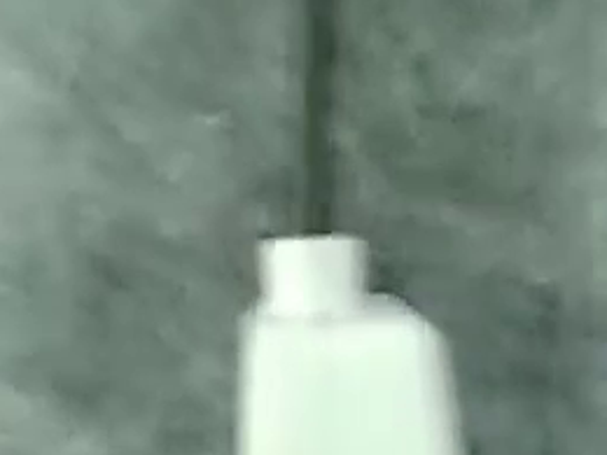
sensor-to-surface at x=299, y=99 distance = 12 cm
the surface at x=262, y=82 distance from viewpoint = 12 cm
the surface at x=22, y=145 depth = 12 cm
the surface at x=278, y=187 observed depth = 12 cm
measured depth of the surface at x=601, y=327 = 13 cm
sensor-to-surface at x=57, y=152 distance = 12 cm
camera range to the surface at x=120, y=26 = 12 cm
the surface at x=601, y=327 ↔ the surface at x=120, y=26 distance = 7 cm
